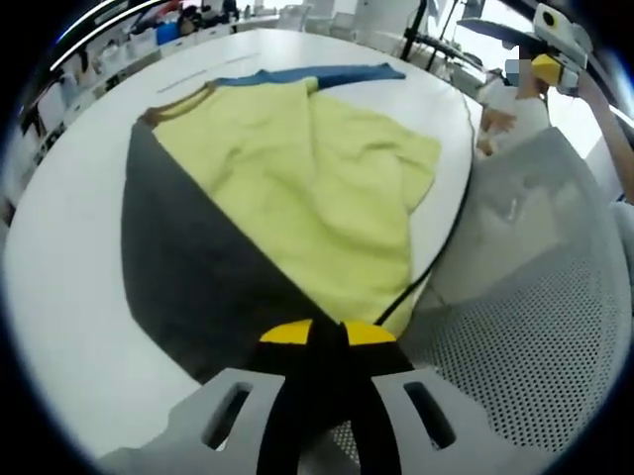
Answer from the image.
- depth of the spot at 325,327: 11.3 centimetres
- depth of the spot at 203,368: 9.6 centimetres
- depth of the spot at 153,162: 15.8 centimetres
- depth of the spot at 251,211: 15.2 centimetres
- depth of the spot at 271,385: 5.5 centimetres
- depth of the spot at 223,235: 13.7 centimetres
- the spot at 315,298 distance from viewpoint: 12.7 centimetres
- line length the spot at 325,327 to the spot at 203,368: 8.6 centimetres
